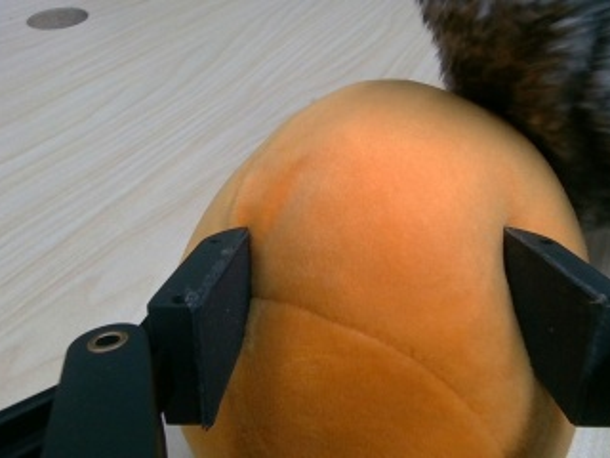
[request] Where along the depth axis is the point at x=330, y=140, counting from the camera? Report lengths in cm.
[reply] ~8.9cm
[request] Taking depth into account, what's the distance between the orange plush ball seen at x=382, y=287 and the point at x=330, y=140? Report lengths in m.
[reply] ~0.033m
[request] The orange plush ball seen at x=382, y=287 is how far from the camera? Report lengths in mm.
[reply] ~80mm
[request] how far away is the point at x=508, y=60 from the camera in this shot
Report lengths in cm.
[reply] ~10.1cm
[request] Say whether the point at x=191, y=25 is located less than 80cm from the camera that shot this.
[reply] yes
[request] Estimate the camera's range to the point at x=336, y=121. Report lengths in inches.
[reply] ~3.6in
